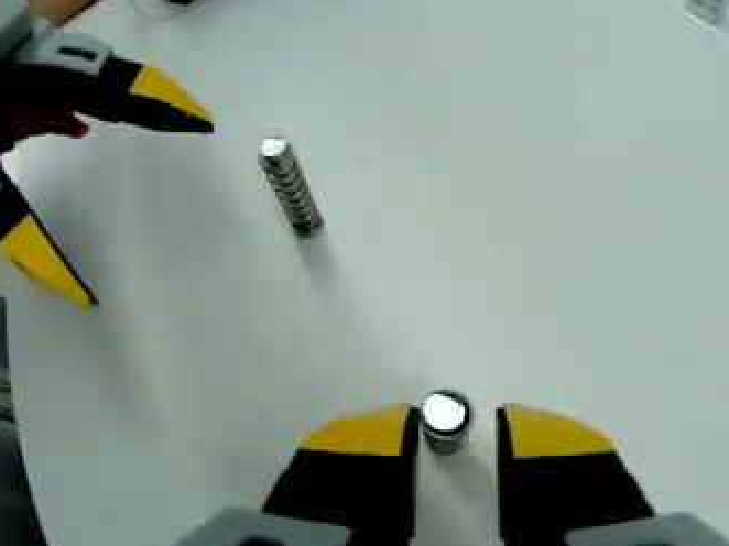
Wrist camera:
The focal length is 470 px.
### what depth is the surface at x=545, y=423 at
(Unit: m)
0.094

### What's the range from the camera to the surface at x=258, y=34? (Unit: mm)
332

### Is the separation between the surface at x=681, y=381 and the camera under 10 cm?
No.

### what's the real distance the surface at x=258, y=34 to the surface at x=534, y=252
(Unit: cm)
27.7

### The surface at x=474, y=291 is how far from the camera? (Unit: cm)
20.0

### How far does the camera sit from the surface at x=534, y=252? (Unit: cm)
20.4

